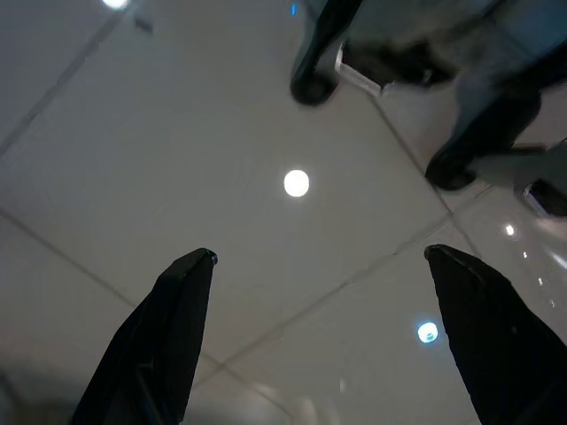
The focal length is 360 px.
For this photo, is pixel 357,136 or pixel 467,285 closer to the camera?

pixel 467,285

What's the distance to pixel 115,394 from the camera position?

approximately 2.4 inches

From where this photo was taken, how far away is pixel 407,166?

approximately 23.5 inches

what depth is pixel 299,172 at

approximately 23.0 inches

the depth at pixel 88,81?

approximately 20.6 inches

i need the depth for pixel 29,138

approximately 21.9 inches

